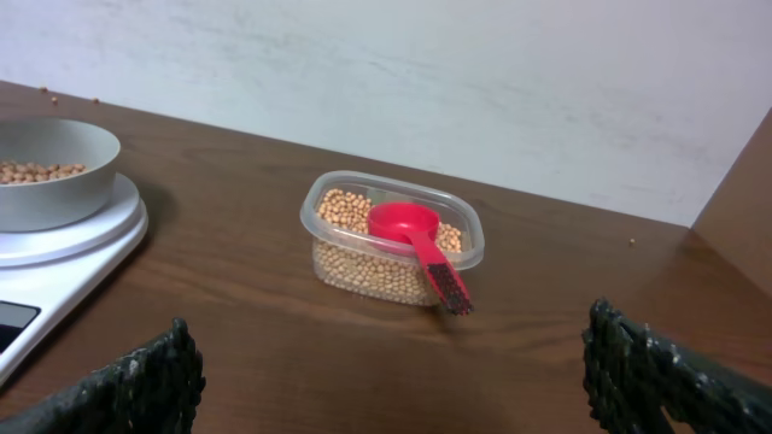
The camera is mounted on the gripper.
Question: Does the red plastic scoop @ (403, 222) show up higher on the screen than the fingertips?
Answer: Yep.

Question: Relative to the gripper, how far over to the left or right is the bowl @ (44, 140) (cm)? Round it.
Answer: 29 left

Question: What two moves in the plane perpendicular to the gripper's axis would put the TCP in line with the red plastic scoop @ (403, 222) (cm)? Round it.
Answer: 2 right; 8 down

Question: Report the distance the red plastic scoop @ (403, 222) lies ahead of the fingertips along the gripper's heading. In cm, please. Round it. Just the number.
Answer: 25

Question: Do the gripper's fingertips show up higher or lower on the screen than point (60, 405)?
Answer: Higher.

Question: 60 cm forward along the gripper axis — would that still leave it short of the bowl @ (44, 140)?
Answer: Nope.

